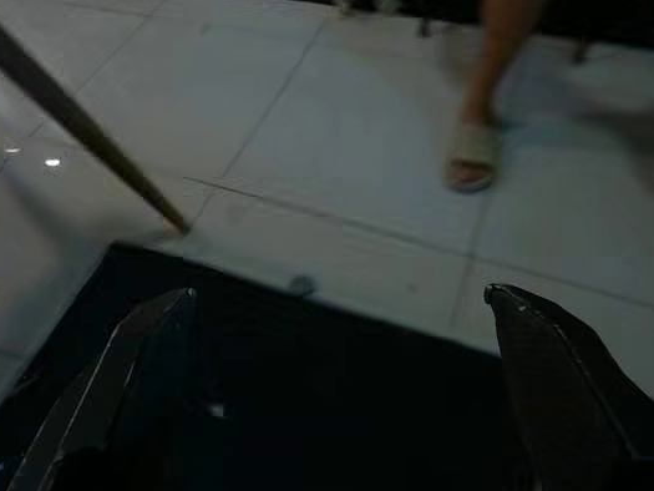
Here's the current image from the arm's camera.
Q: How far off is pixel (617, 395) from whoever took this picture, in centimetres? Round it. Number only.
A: 8
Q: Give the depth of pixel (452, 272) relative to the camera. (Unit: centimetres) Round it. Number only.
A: 92
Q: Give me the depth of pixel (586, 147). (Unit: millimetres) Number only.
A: 1045
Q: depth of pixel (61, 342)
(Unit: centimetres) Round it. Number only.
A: 91
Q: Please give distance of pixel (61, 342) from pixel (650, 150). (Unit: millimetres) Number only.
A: 1193
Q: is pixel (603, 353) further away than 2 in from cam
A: yes
